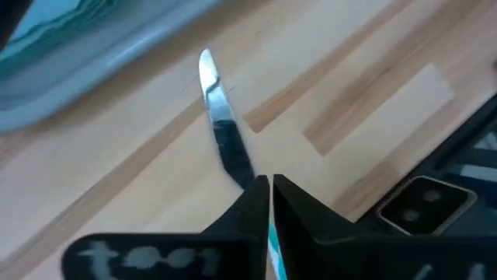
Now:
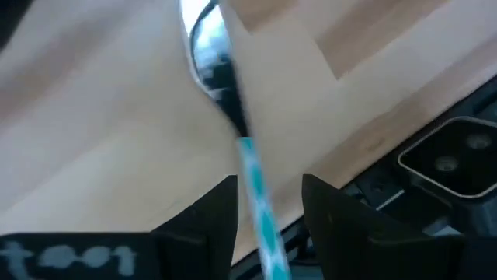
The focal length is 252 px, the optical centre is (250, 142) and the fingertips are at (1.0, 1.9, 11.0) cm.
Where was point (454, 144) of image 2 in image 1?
[415, 199]
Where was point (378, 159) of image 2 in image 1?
[364, 214]
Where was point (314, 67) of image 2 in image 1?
[304, 150]
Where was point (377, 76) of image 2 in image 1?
[352, 151]
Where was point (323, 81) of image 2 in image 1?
[312, 159]
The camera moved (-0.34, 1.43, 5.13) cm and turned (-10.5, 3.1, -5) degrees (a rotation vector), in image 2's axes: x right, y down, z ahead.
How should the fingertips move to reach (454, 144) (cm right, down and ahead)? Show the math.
Same point in image 1: (415, 199)
Lens distortion: small
Without the rotation = (415, 199) rotated by (10.5, -3.1, 5) degrees = (389, 164)
Disparity in x = 389 - 454 = -65 px
Pixels from centre = 389 - 250 = 139 px
Depth = (focal length * move right - pixels from centre * move ahead) / disparity = (252 * (-0.34) - 139 * 5.13) / (-65) = (-85.68 - 713.07) / (-65) = -798.75 / (-65) = 12.3 cm
Right of the camera = (x - centre x) * depth / focal length = (454 - 250) * 12.3 / 252 = 10.0 cm
Down from the camera = (y - centre y) * depth / focal length = (144 - 142) * 12.3 / 252 = 0.1 cm
Offset = (right, down, depth) - fingertips = (10.0, 0.1, 12.3) - (1.0, 1.9, 11.0) = (9.0, -1.8, 1.3) cm
Is that point where the fingertips would close? no
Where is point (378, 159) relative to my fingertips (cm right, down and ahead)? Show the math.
Same point in image 1: (364, 214)
Lens distortion: small
Without the rotation = (364, 214) rotated by (10.5, -3.1, 5) degrees = (340, 173)
Disparity in x = 340 - 378 = -38 px
Pixels from centre = 340 - 250 = 90 px
Depth = (focal length * move right - pixels from centre * move ahead) / disparity = (252 * (-0.34) - 90 * 5.13) / (-38) = (-85.68 - 461.7) / (-38) = -547.38 / (-38) = 14.4 cm
Right of the camera = (x - centre x) * depth / focal length = (378 - 250) * 14.4 / 252 = 7.3 cm
Down from the camera = (y - centre y) * depth / focal length = (159 - 142) * 14.4 / 252 = 1.0 cm
Offset = (right, down, depth) - fingertips = (7.3, 1.0, 14.4) - (1.0, 1.9, 11.0) = (6.3, -0.9, 3.4) cm
Is that point where the fingertips would close? no
